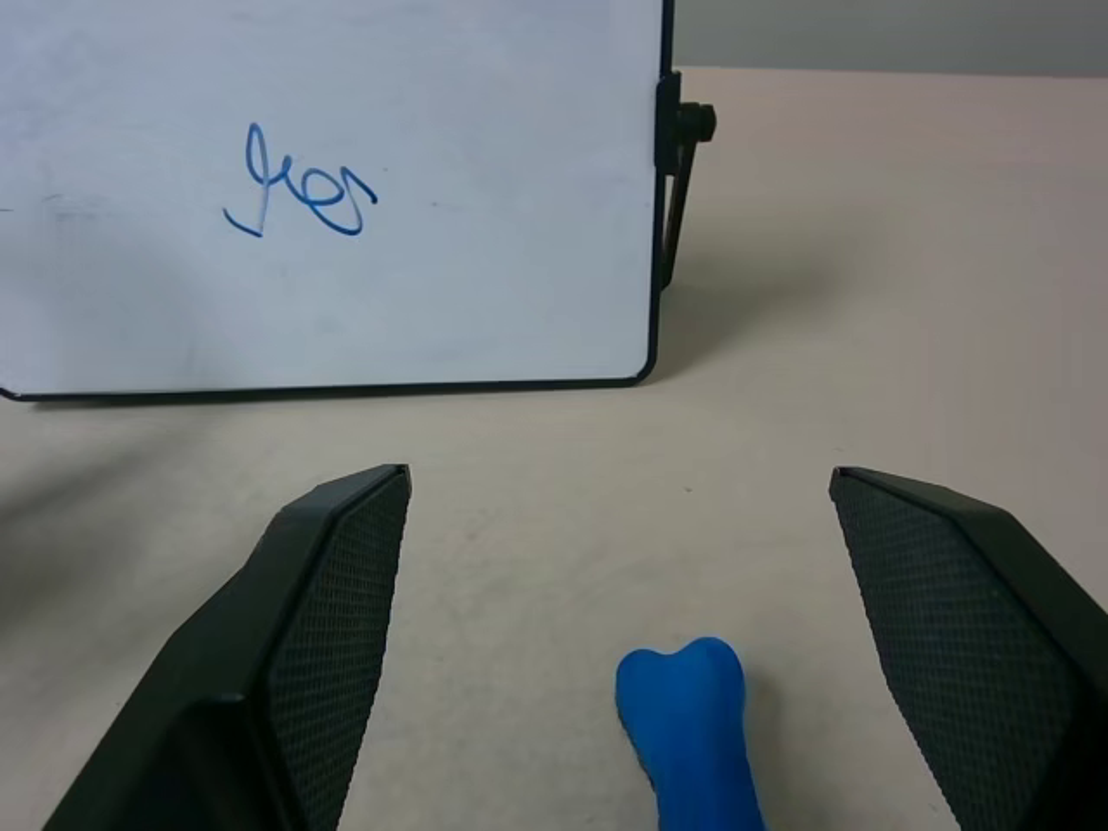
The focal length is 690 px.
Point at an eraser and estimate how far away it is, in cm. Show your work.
Position in the image: (691, 726)
Edges: (634, 748), (745, 732)
Size in pixels = √((745 - 634)² + (748 - 732)²) = 112 px
Physical size ≈ 2.8 cm
Depth = focal length · physical size / size in pixels = 690 · 2.8 / 112 = 17.2 cm
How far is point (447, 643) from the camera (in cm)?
20.5
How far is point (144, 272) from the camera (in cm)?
26.3
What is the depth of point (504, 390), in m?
0.291
